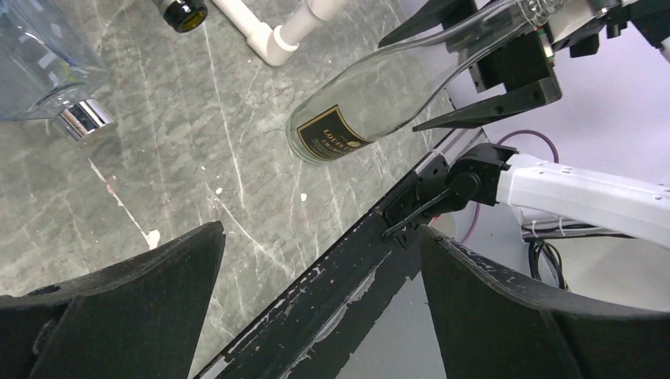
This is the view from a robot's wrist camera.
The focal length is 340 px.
1. In order to align with the silver cap located at [84, 118], should the arm translate left or right?
Left
2. From the tips of the fingers, how far is it to the black-and-gold label located at [329, 138]? Round it.
23 centimetres
3. Let me know the depth of the silver cap located at [84, 118]. Round it.
24 centimetres
